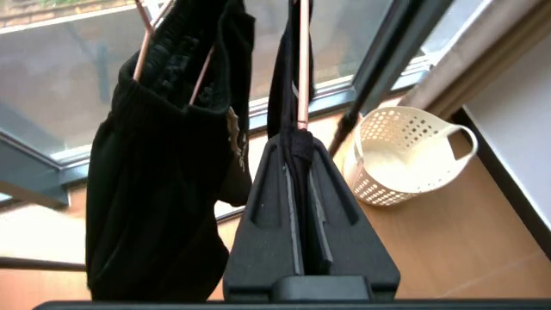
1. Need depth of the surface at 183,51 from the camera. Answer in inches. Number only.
12.6
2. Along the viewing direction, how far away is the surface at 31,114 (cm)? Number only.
96.3
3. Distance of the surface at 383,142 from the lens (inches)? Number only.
54.1
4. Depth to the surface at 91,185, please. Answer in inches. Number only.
8.0
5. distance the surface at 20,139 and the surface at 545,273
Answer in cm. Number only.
221.2
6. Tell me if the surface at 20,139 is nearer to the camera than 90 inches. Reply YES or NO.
YES
